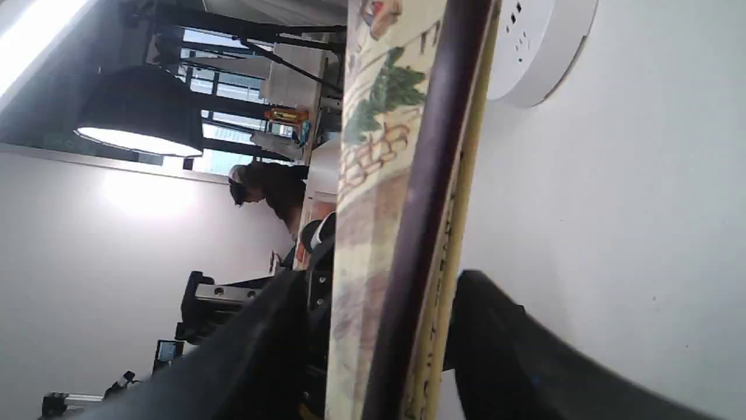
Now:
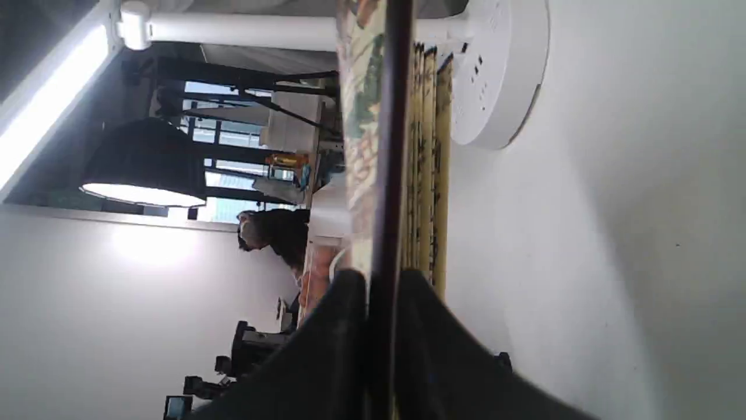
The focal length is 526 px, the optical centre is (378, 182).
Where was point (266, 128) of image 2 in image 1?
[266, 82]
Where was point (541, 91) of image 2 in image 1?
[587, 44]
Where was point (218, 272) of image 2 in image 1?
[213, 224]
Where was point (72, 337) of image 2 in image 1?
[65, 280]
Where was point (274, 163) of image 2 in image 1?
[273, 117]
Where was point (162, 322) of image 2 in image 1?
[155, 271]
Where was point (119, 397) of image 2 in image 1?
[111, 341]
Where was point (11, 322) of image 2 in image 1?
[4, 262]
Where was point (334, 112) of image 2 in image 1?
[337, 70]
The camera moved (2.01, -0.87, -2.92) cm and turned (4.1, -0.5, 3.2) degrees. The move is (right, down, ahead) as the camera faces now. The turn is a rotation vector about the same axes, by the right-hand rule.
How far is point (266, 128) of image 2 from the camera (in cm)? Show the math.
Same point in image 1: (266, 82)
Lens distortion: small
With the camera's turn undone = (266, 82) rotated by (-4.1, 0.5, -3.2) degrees = (268, 127)
Shift in x = 268 - 266 = 2 px, too small to triangulate
Depth by eye ~ 289.6 cm
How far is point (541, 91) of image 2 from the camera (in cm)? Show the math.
Same point in image 1: (587, 44)
Lens distortion: small
With the camera's turn undone = (587, 44) rotated by (-4.1, 0.5, -3.2) degrees = (582, 72)
Shift in x = 582 - 541 = 41 px
Pixels from centre = 582 - 378 = 204 px
Depth = (focal length * move right - pixels from centre * move ahead) / shift = (526 * 2.01 - 204 * (-2.92)) / 41 = (1057.26 - (-595.68)) / 41 = 1652.94 / 41 = 40.3 cm
